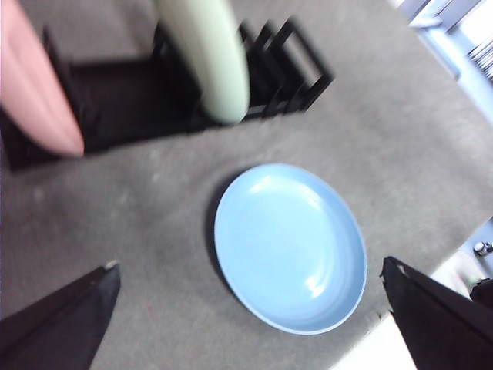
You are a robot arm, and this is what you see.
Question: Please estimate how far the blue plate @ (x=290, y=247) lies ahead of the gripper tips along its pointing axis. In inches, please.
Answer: 10.4 in

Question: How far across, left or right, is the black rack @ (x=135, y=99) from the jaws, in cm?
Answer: 14.2 cm to the left

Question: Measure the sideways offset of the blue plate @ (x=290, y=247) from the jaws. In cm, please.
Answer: 4.4 cm to the right

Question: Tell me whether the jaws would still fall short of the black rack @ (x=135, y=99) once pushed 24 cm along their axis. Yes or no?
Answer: Yes

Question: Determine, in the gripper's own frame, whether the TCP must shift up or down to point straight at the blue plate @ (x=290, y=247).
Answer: Down

